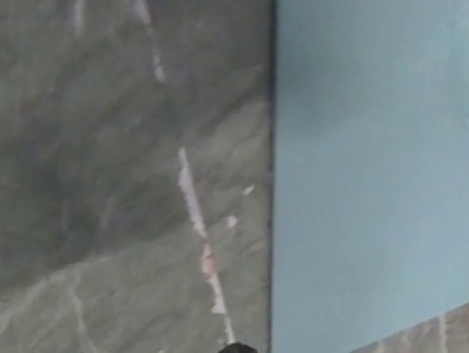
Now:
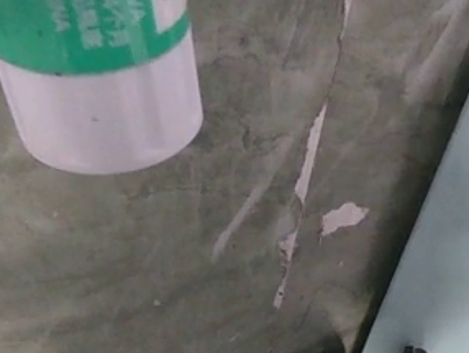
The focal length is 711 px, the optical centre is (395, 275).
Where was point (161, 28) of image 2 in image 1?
out of view
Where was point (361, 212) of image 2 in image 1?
out of view
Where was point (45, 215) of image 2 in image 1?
out of view
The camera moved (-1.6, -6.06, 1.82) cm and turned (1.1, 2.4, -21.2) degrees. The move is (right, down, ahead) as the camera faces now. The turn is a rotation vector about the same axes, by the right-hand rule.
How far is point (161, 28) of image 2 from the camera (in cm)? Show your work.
In image 1: out of view, so can't triangulate
Depth ≈ 6.8 cm
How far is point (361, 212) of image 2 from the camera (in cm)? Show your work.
In image 1: out of view, so can't triangulate
Depth ≈ 12.4 cm
